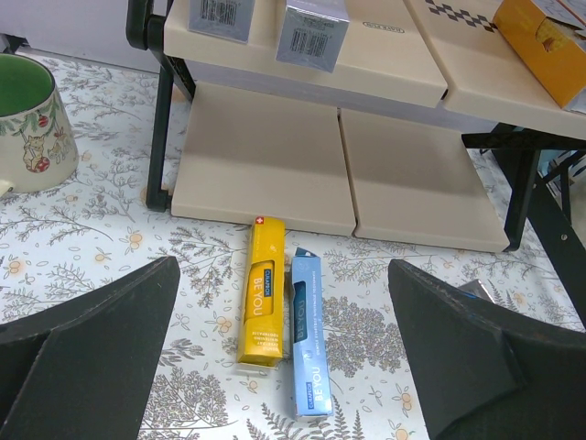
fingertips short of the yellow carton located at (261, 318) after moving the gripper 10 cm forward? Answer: No.
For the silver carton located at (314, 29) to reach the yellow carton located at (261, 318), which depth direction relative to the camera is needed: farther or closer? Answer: Farther.
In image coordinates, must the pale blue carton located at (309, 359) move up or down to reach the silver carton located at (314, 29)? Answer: Up.
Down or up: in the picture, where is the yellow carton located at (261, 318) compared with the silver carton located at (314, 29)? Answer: Down.
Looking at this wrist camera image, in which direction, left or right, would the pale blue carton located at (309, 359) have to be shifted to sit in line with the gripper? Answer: Left.
